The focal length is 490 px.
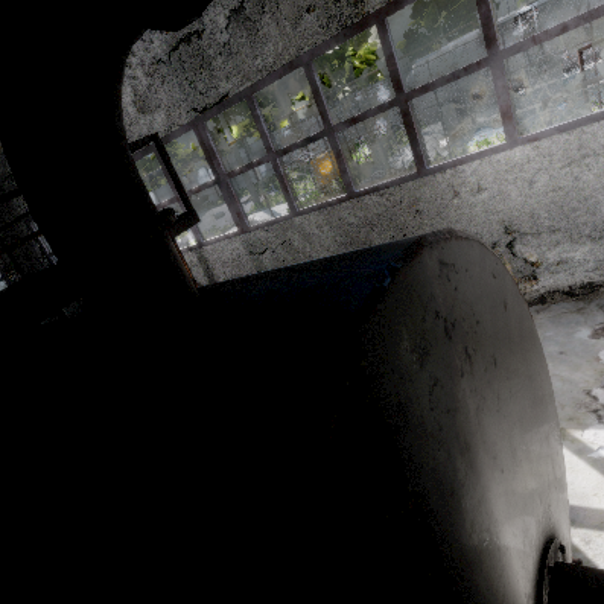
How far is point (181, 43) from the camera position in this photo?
9.40 metres

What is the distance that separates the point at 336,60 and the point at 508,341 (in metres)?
51.8

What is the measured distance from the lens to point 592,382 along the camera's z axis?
259 inches

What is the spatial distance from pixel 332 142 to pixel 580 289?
15.3 ft

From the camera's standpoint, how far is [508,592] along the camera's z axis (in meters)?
2.57

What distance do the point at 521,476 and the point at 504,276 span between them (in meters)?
1.18

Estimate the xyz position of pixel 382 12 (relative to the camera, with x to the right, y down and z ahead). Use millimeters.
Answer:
(1076, -4117, 7841)

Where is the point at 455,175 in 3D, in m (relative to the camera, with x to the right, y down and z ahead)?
(2.34, -1.92, 8.40)

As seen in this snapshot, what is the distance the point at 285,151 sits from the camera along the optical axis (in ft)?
31.3

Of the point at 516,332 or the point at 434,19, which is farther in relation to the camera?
the point at 434,19

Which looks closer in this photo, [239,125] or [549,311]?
[549,311]

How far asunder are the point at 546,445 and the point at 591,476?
2282 mm

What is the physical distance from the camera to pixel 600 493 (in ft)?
16.6

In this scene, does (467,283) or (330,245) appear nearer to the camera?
(467,283)

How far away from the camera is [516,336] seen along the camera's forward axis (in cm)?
317

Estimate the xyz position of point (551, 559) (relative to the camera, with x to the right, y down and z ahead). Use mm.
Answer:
(1581, 1672, 3214)

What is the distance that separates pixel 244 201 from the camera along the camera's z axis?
39555 millimetres

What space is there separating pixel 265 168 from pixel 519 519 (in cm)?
4803

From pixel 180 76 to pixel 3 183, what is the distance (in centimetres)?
800

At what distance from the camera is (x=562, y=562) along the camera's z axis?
329cm

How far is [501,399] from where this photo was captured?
2.80 m

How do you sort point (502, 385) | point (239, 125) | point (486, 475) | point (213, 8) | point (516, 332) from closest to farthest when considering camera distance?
point (486, 475)
point (502, 385)
point (516, 332)
point (213, 8)
point (239, 125)

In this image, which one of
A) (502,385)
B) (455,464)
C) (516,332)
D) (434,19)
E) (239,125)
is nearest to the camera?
(455,464)
